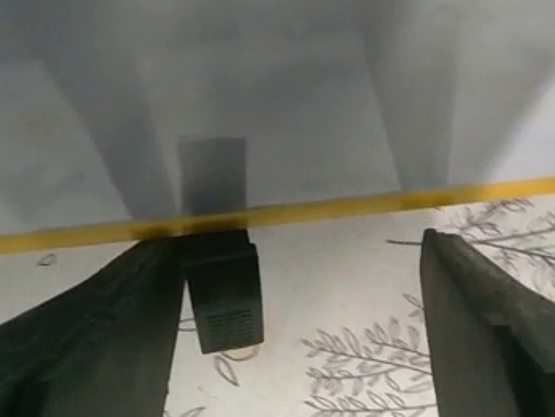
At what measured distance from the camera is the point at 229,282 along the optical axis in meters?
0.146

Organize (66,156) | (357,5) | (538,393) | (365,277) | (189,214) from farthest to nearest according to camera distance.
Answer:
(365,277)
(189,214)
(66,156)
(357,5)
(538,393)

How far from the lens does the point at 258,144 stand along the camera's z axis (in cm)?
12.7

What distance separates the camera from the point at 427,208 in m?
0.165

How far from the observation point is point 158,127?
0.121m

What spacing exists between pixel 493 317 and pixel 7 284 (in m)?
0.114

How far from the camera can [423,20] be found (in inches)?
4.08

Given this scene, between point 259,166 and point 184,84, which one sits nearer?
point 184,84

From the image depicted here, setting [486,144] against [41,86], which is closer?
[41,86]

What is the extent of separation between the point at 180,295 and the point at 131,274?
0.030m

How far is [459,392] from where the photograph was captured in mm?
125

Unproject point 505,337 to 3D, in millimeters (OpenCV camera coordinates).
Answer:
(31, 17, 92)

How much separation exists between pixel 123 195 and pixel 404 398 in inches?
3.66

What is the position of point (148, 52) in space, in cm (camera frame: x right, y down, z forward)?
(-2.0, -2.4, 10.6)

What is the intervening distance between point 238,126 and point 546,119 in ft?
0.189

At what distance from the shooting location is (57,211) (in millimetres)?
141

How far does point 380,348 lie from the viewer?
0.580ft

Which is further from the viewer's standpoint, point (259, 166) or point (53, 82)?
point (259, 166)

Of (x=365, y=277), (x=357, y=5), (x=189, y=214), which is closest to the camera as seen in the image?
(x=357, y=5)

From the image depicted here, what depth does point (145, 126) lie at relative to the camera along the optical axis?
0.121 m

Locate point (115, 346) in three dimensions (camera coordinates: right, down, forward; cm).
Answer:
(-2.2, 1.9, 9.7)

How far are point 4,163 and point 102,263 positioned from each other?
1.74 inches

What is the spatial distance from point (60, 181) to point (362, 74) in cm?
6.1
